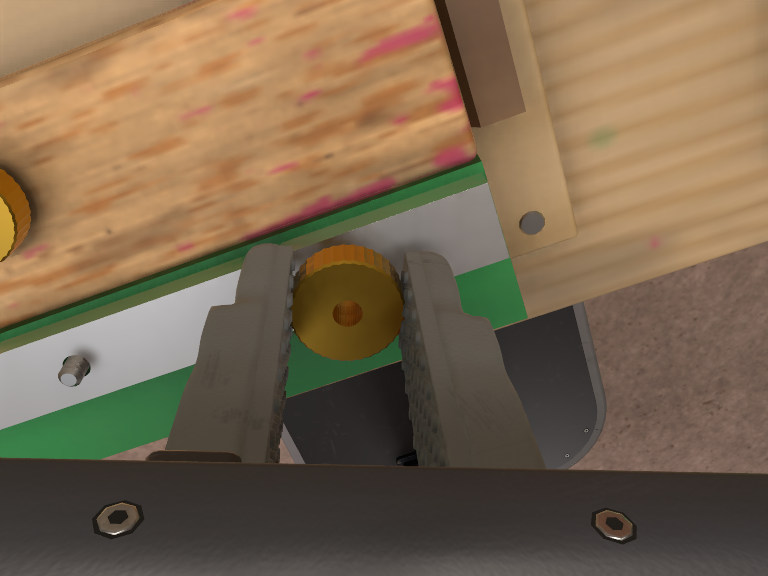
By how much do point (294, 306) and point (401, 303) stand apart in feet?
0.077

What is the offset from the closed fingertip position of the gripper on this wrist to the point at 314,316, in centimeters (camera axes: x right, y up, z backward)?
(-0.7, -0.7, 1.2)

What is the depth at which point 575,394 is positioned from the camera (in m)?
1.016

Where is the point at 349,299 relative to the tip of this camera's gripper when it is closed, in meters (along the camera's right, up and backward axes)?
(0.001, -0.003, 0.013)

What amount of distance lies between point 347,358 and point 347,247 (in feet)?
0.084

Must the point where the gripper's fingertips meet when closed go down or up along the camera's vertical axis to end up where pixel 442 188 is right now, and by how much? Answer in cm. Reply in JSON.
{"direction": "up", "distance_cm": 2.5}

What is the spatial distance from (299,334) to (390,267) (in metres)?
0.025

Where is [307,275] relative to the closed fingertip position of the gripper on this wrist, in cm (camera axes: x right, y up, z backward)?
(-0.8, 0.2, 1.6)

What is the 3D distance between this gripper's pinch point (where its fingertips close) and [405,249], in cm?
2.2

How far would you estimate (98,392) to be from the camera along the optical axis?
0.630 ft

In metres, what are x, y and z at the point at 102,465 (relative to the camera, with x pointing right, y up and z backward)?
(-0.030, -0.019, -0.074)

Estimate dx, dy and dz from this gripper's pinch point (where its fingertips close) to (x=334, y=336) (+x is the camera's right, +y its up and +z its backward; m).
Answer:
(-0.002, -0.012, 0.009)

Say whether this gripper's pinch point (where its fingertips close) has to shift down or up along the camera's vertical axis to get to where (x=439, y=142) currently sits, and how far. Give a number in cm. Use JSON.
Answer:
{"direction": "up", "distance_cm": 3.6}

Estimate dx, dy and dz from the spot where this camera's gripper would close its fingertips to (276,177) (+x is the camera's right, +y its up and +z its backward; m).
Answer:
(-0.018, 0.027, -0.010)

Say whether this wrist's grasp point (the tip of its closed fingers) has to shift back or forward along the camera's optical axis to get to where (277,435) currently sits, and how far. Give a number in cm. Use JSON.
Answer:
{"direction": "back", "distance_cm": 4.6}

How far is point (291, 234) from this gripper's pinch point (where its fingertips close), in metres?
0.027

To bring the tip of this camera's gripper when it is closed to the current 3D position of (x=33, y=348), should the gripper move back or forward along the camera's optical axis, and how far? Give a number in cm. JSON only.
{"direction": "forward", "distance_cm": 2.0}

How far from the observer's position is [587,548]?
2.72 inches

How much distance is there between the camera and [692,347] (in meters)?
1.299

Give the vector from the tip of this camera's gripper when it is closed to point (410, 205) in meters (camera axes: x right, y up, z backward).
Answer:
(0.016, 0.020, -0.010)
